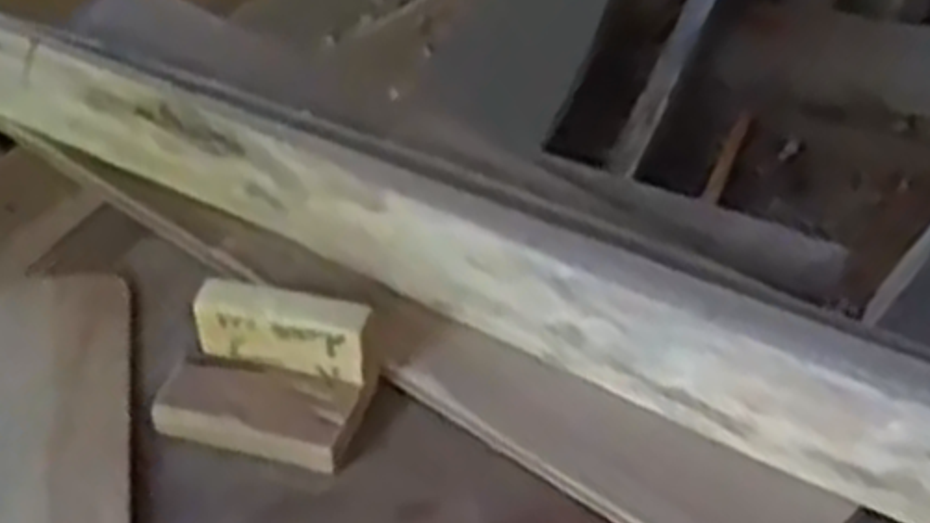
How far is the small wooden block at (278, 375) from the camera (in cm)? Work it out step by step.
Endpoints: (169, 376), (360, 423)
True size ≈ 8.3 cm
Apparent size = sqrt((360 - 169)^2 + (423 - 376)^2) = 197 px
Focal length ≈ 1380 px
Distance = focal length * true size / apparent size = 1380 * 8.3 / 197 = 58.1 cm
